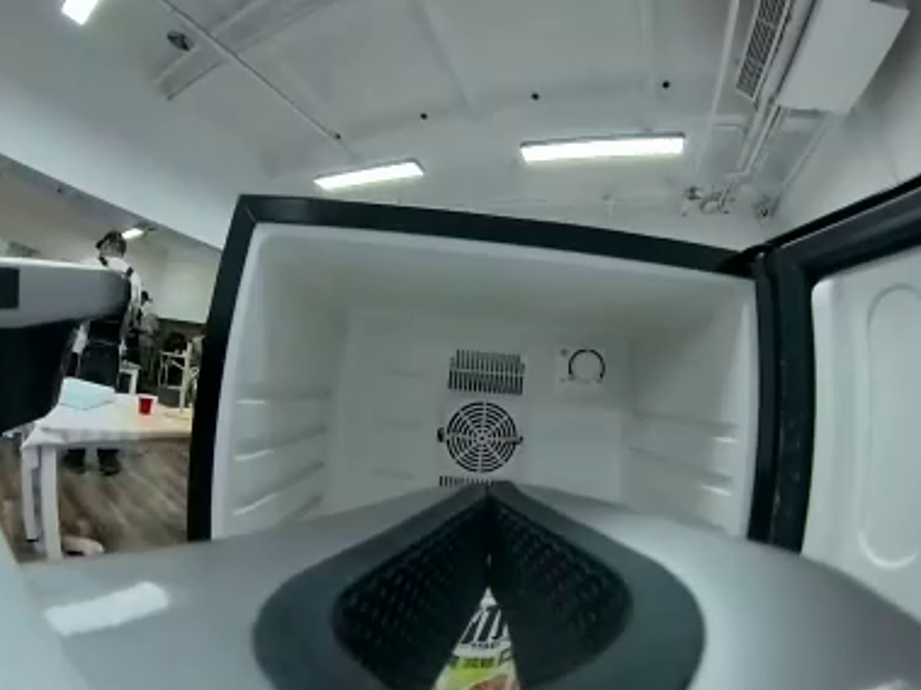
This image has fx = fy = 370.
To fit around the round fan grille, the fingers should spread 9 cm.
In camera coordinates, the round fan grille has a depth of 41 cm.
